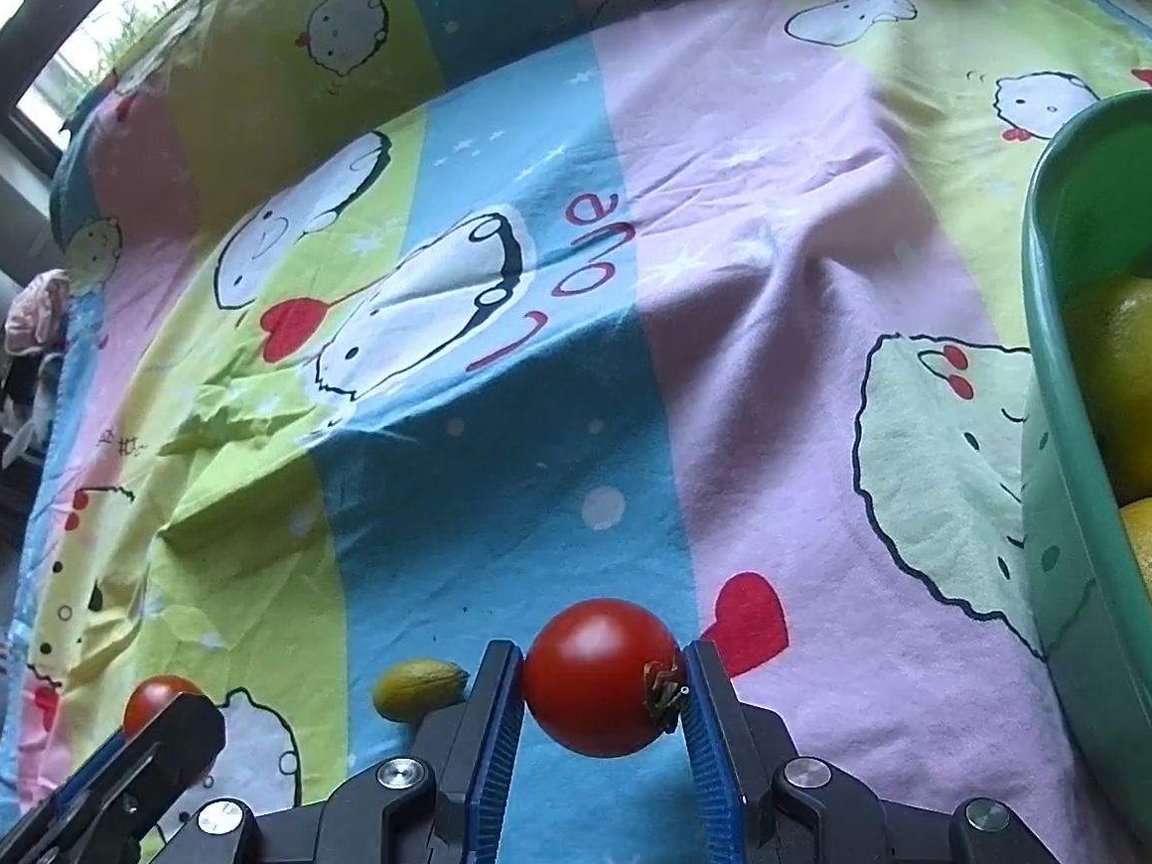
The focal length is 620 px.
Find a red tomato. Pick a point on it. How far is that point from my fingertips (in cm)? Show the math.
Where the fingertips would meet: at (606, 670), depth ≈ 12.9 cm
Red tomato: at (586, 661), depth ≈ 10.6 cm
Ahead = object depth − fingertip depth = 10.6 − 12.9 = -2.3 cm
Right of the fingertips ≈ -0.4 cm
Down from the fingertips ≈ -0.8 cm
Distance = √(ahead² + right² + down²) = √((-2.3)² + (-0.4)² + (-0.8)²) = 2.5 cm
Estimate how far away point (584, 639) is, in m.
0.11
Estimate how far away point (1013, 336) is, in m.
0.14
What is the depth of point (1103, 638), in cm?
6.7
